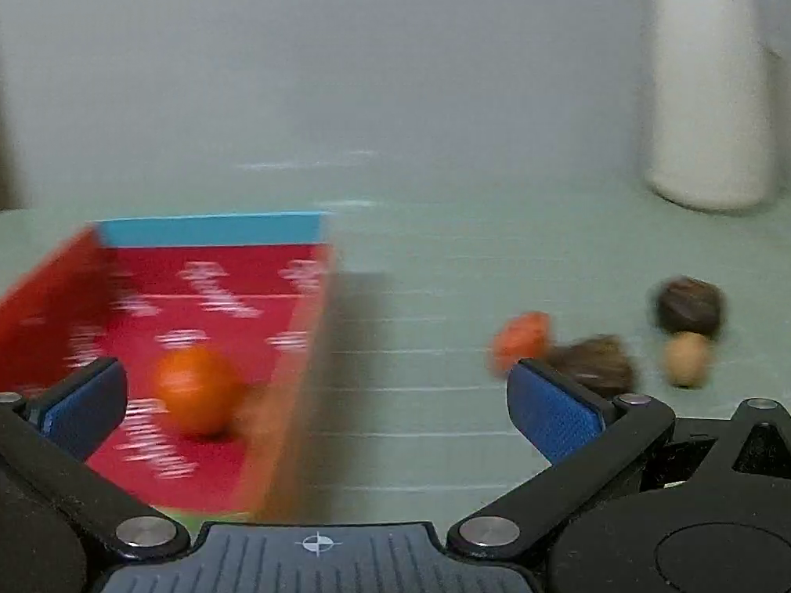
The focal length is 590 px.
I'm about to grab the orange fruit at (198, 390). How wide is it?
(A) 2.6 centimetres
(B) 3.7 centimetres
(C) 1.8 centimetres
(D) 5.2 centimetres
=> B
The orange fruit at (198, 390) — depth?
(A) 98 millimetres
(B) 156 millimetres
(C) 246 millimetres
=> C
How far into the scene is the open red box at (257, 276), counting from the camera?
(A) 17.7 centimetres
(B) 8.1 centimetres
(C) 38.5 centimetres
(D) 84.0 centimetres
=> C
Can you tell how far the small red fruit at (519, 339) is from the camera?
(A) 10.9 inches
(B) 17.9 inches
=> A
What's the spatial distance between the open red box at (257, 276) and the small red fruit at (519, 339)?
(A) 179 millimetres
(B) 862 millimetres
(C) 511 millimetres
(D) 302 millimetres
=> A
